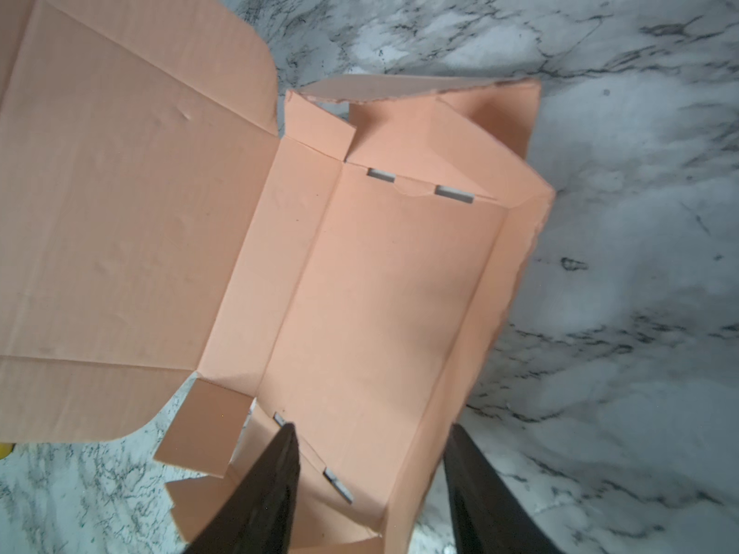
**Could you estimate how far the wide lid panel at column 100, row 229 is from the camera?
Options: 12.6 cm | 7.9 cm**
12.6 cm

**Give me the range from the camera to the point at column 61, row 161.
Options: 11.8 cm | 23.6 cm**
11.8 cm

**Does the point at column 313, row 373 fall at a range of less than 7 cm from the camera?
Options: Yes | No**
No

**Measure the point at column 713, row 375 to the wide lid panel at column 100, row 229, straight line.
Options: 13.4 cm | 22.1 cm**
22.1 cm

